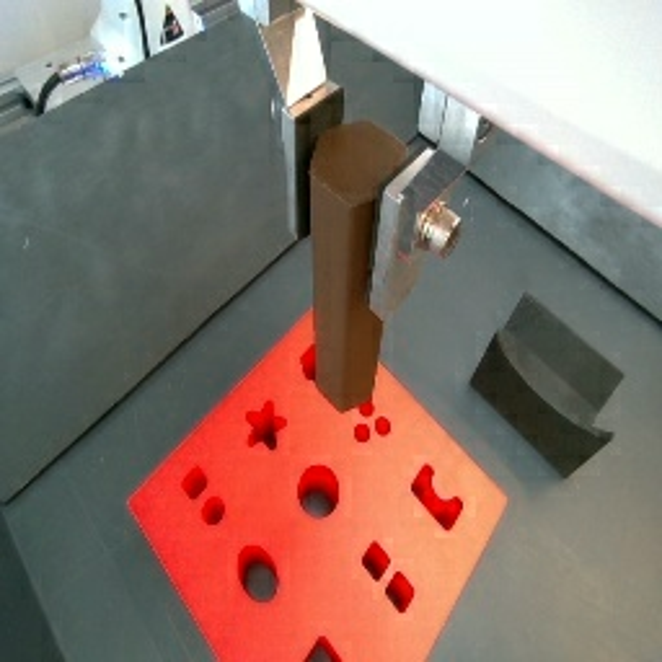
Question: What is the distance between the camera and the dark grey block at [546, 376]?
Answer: about 456 millimeters

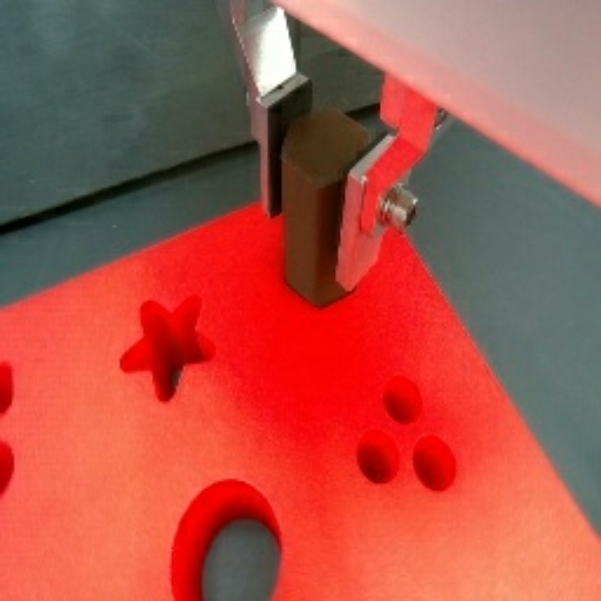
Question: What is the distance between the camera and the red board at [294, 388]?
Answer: about 143 millimeters

